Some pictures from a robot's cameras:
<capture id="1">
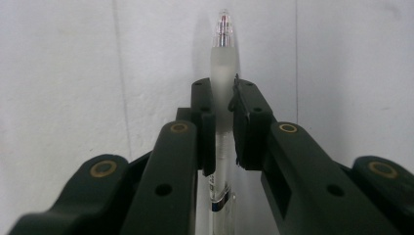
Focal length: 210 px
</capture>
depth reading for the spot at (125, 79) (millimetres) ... 113
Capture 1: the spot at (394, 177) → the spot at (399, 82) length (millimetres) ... 78
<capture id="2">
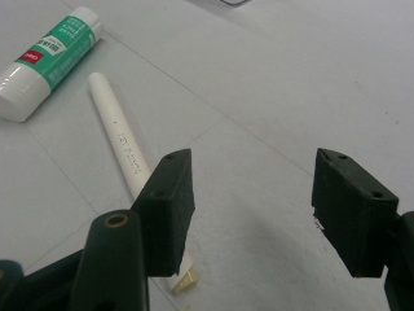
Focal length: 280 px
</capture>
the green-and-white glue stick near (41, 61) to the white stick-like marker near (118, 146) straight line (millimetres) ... 81
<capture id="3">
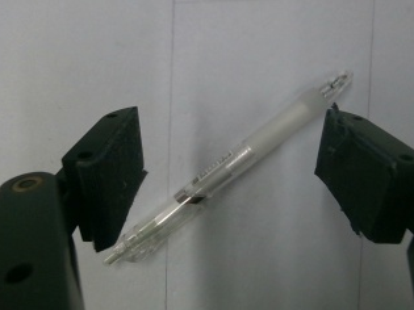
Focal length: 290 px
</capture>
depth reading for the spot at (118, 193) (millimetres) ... 89
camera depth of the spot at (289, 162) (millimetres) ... 135
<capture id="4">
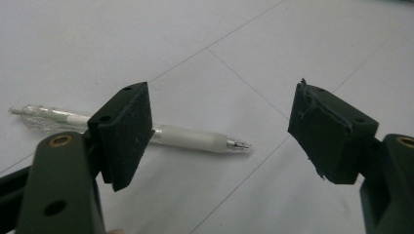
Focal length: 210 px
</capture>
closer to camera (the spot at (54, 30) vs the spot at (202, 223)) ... spot at (202, 223)
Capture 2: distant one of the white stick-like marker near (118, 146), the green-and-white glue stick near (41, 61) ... green-and-white glue stick
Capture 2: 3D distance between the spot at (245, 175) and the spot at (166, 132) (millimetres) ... 55
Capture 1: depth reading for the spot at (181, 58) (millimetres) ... 112
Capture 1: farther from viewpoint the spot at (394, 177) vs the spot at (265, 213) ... spot at (265, 213)
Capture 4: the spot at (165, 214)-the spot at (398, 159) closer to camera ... spot at (398, 159)
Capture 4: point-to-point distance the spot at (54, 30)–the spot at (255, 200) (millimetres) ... 199
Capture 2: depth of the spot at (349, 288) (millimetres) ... 118
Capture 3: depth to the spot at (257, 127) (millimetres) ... 137
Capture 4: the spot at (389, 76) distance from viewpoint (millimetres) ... 165
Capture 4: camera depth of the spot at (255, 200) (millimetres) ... 118
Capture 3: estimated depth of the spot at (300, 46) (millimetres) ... 131
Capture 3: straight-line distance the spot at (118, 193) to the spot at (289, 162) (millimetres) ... 81
